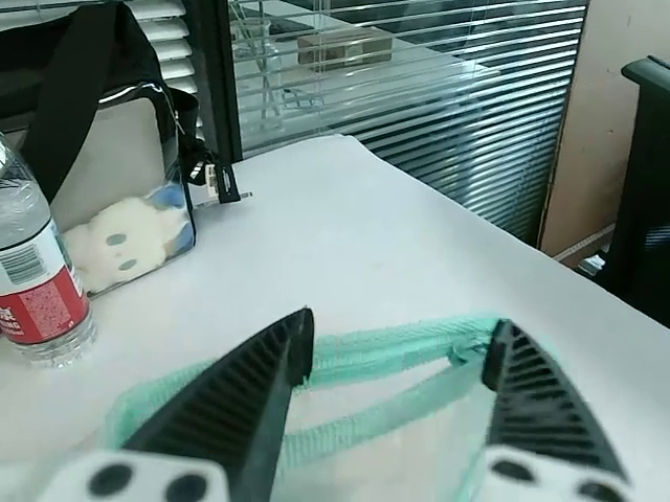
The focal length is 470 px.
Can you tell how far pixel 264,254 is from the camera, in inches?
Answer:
18.4
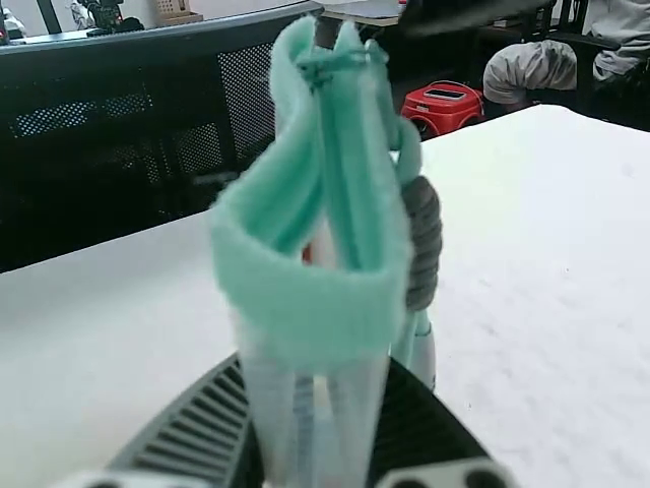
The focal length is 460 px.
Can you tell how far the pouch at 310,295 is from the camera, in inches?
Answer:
4.4
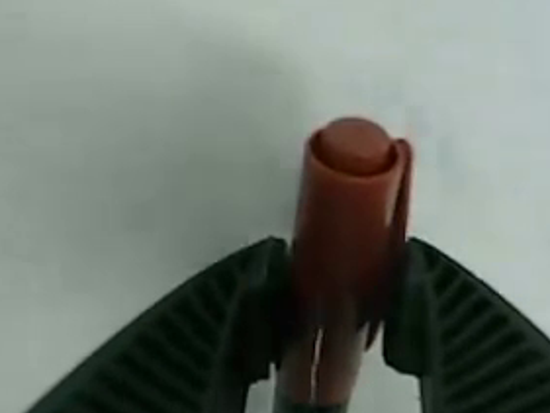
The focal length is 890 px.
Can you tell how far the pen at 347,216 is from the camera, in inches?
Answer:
4.6
